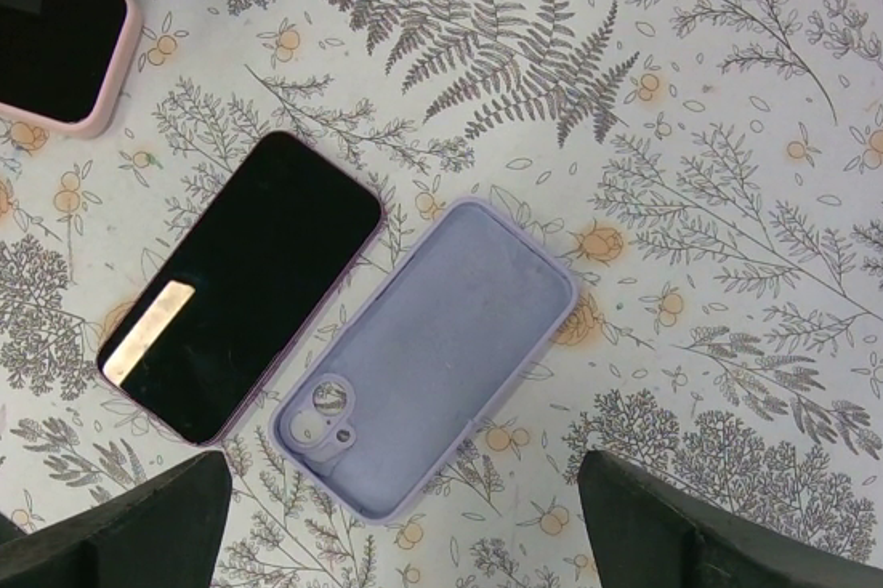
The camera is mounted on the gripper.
- Estimate the physical length of the phone at column 252, row 269 from the picture.
- 14.3 cm
- How far should the jaws open to grab the phone at column 252, row 269?
- 6.9 cm
- Grasp planning: width of the lilac silicone case at column 441, row 340?
- 7.6 cm
- how far between the pink case at column 96, row 120 and the phone at column 252, row 269
- 10.7 cm
- longest dimension the lilac silicone case at column 441, row 340
- 15.3 cm
